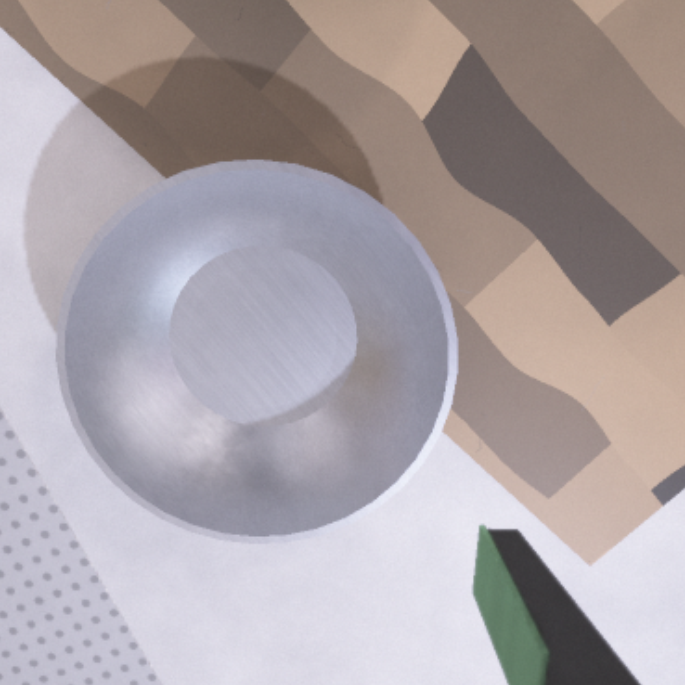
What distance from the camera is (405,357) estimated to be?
229mm

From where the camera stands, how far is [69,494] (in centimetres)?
25.9

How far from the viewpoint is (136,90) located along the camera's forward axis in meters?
0.214

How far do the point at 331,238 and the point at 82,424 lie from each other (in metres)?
0.109

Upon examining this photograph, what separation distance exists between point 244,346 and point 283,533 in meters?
0.071

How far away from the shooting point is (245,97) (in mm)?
217

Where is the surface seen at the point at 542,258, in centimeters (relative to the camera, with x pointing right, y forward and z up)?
(7.6, 24.0, 3.2)

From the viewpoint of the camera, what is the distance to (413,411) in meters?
0.227

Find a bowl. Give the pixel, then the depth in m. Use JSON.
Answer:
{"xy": [257, 351], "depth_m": 0.241}

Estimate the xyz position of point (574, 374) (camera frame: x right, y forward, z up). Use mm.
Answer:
(91, 254, -12)

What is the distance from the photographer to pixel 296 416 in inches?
9.80

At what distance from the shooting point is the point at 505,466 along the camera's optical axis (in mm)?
264

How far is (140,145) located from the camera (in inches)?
8.66
